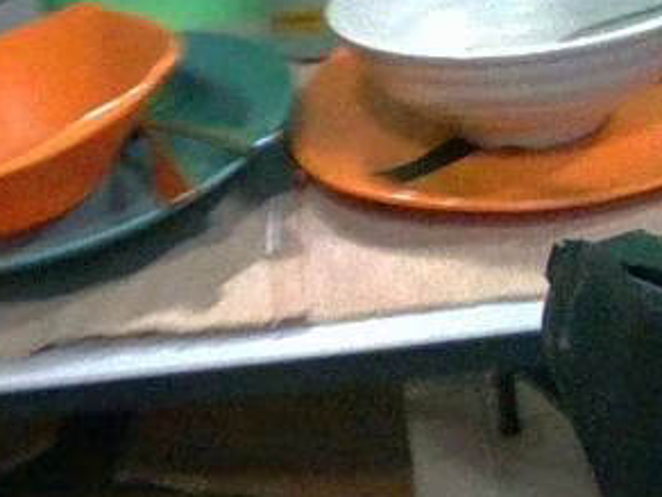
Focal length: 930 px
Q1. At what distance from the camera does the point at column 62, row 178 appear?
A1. roughly 36.7cm

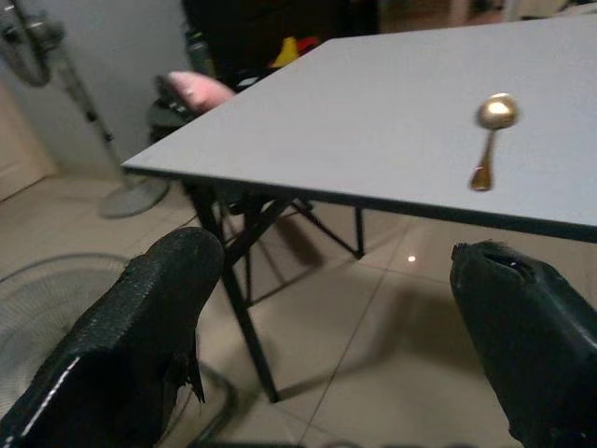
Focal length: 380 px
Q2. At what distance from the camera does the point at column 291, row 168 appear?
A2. roughly 44.0cm

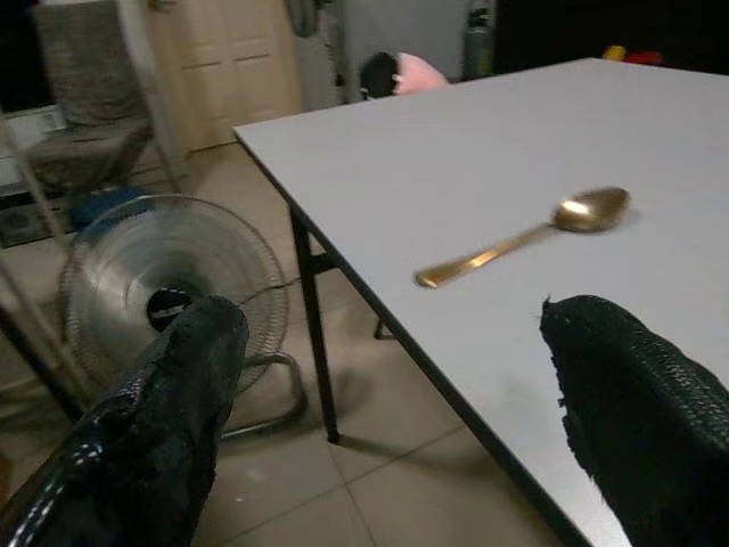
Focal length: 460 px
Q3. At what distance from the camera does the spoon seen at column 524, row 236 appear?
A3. roughly 34.0cm

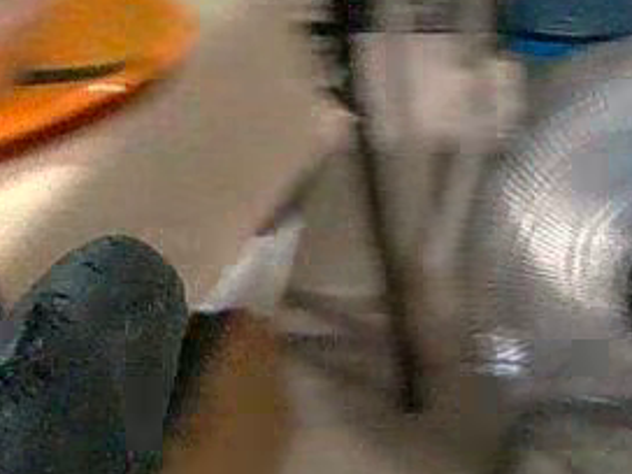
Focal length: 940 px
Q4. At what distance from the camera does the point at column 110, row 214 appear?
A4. roughly 41.5cm

